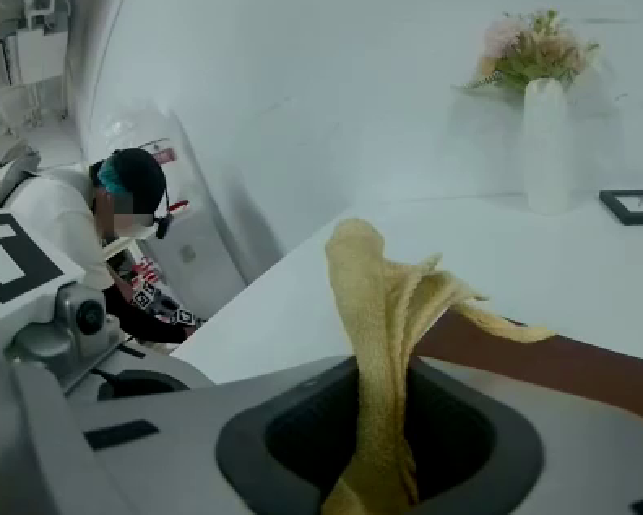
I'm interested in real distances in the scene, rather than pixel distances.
**How far would I have to move to get from the spot at x=599, y=142 to the spot at x=189, y=168 in a straight line? Round it. Don't use digits.**
Fifty-three inches

**Does the spot at x=599, y=142 or the spot at x=228, y=125 sit farther from the camera?**
The spot at x=228, y=125

**Compared with the spot at x=262, y=281, is the spot at x=189, y=168 farther from the camera? Write 1 for yes and 0 for no.**
1

**Please tell me the depth of the spot at x=526, y=101 as seen from the camera. Round it. Don't use digits.**
Nine inches

